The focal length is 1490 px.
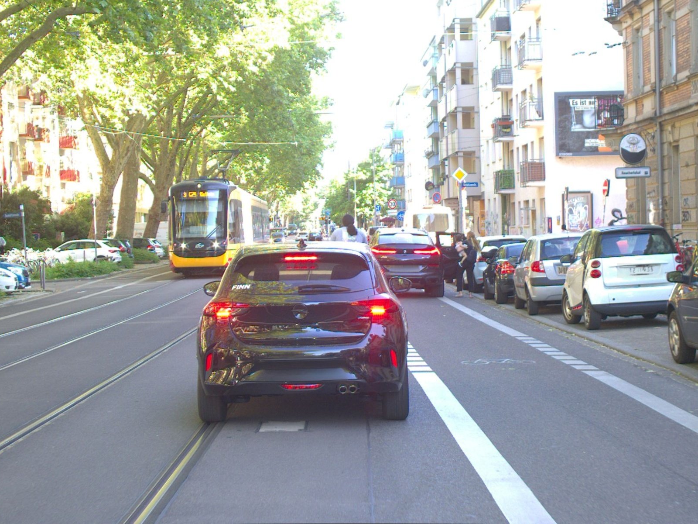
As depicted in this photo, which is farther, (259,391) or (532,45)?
(532,45)

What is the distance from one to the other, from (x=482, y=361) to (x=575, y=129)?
158ft

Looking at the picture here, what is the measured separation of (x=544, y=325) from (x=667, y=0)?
21648mm

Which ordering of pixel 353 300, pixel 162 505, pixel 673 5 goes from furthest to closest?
pixel 673 5
pixel 353 300
pixel 162 505

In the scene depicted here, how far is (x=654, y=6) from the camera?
45.5 meters

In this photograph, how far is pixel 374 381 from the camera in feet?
37.0

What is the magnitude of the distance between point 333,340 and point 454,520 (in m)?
3.42

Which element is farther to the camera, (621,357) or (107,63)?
(107,63)

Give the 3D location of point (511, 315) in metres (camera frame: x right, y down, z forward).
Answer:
(3.02, 0.99, 27.88)

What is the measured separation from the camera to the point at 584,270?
2405cm

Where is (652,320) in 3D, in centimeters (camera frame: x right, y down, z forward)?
(486, 93, 2392)

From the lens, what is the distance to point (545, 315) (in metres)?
27.4

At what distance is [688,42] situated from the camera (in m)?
43.2

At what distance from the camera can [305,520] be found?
795cm

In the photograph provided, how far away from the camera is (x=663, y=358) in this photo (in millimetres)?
17390

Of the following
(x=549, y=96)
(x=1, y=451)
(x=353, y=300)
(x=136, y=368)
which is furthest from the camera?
(x=549, y=96)

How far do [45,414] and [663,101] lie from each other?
34819 millimetres

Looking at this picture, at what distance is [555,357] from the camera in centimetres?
1827

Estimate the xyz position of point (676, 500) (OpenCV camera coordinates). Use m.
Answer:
(1.91, 1.38, 8.71)

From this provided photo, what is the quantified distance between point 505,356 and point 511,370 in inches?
76.3

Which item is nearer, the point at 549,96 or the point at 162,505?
the point at 162,505

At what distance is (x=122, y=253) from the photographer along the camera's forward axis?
68948 millimetres

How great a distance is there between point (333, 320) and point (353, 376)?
450 millimetres
